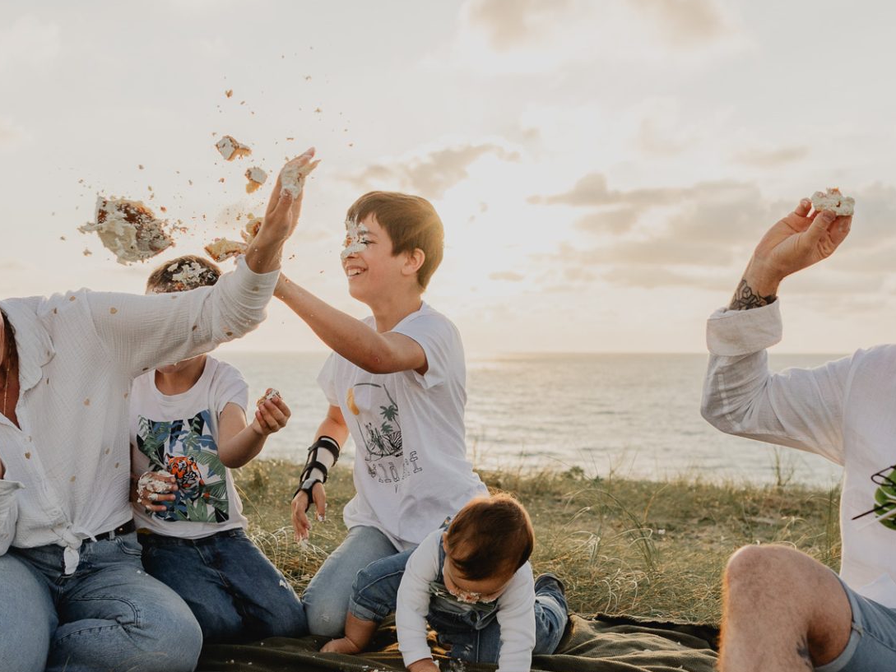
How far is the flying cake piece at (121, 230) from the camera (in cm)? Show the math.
Edges: (97, 199), (163, 251)
Physical size ≈ 31.2 cm
Apparent size = √((163 - 97)² + (251 - 199)²) = 84 px
Focal length ≈ 920 px
Depth = focal length × physical size / apparent size = 920 × 31.2 / 84 = 341.7 cm
